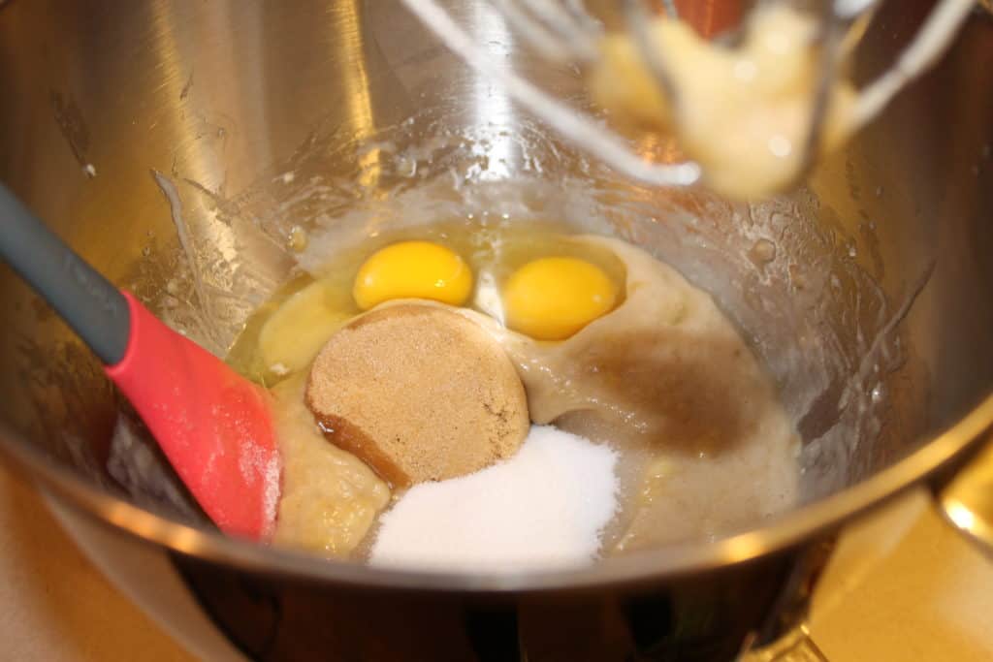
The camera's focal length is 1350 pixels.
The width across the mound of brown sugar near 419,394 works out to 69 mm.
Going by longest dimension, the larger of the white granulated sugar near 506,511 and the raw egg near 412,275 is the white granulated sugar.
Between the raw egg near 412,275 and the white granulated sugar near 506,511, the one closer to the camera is the white granulated sugar.
